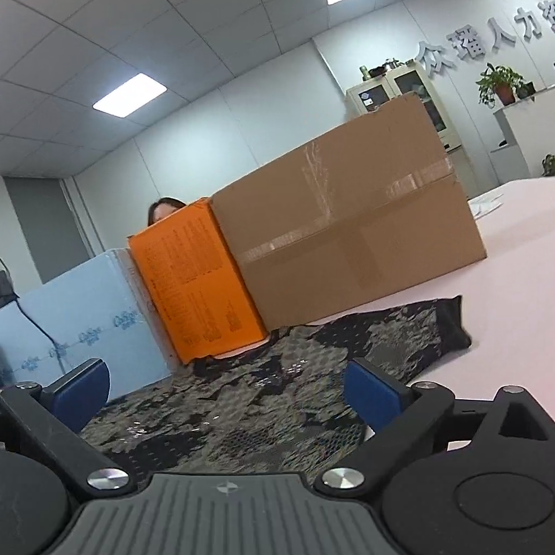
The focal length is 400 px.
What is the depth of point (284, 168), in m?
0.65
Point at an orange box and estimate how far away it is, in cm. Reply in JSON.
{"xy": [188, 268], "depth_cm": 76.4}
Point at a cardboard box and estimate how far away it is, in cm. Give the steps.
Location: (360, 215)
Edges: (311, 141), (381, 296)
Size in the image = √((381 − 311)² + (296 − 141)²) = 170 px
Physical size ≈ 28.0 cm
Depth = focal length × physical size ÷ size in the image = 400 × 28.0 ÷ 170 = 65.9 cm
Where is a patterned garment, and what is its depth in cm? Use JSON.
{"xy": [268, 409], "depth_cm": 41.7}
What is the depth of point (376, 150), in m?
0.57
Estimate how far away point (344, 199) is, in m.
0.62
